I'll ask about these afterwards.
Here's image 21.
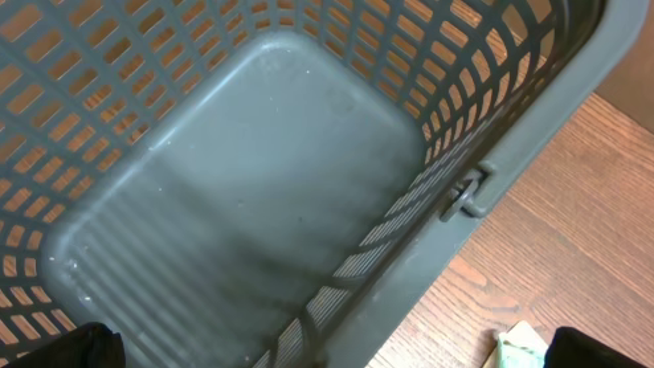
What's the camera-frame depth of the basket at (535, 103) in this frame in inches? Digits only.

6.3

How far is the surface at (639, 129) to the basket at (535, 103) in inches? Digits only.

17.1

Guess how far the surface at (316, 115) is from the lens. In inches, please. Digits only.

18.2

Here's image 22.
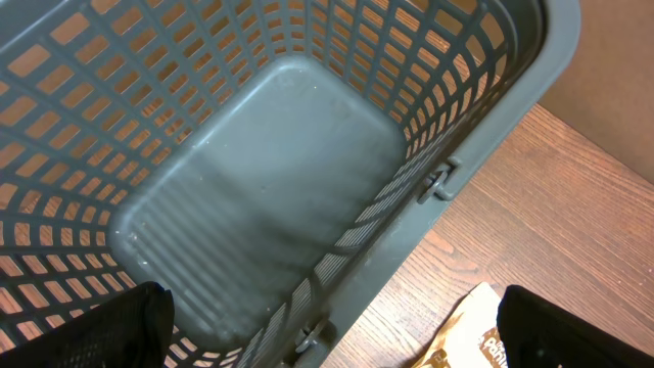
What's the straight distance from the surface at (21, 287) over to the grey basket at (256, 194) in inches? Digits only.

9.4

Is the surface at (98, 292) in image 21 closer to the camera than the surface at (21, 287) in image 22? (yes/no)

no

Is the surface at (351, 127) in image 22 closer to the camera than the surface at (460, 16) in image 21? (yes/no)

no

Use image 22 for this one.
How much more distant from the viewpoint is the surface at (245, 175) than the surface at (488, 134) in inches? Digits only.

11.4

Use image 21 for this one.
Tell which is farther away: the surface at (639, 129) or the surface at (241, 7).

surface at (639, 129)

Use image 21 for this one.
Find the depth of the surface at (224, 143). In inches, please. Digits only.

17.8

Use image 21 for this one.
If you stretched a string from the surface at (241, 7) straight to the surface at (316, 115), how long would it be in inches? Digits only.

5.1

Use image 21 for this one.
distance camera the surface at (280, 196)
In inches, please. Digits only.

17.2

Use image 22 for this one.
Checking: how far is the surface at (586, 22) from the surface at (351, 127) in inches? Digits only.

11.5

